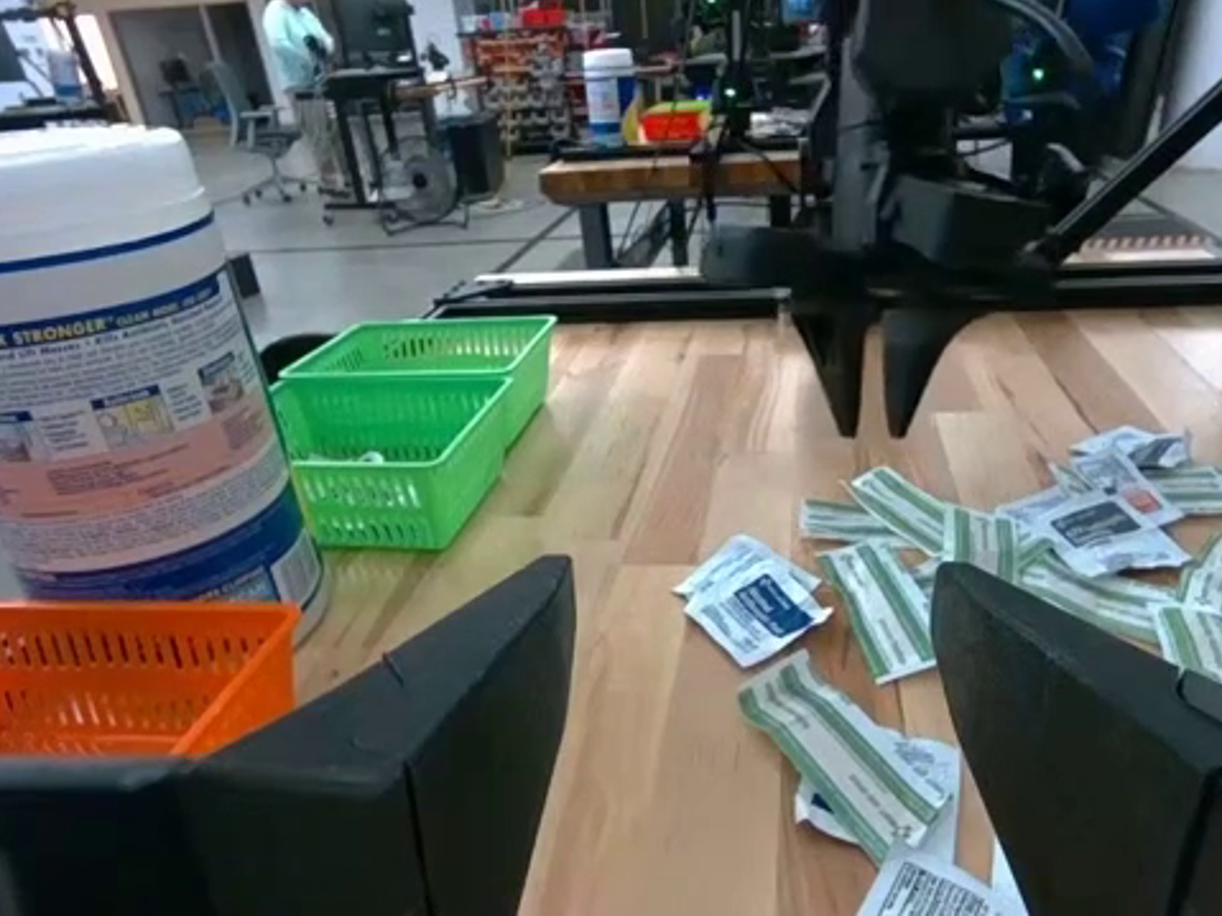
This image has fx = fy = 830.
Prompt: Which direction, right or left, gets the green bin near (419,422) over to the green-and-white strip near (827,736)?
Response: right

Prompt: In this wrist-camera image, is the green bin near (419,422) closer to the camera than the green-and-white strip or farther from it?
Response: farther

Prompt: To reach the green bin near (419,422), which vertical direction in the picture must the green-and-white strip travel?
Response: up

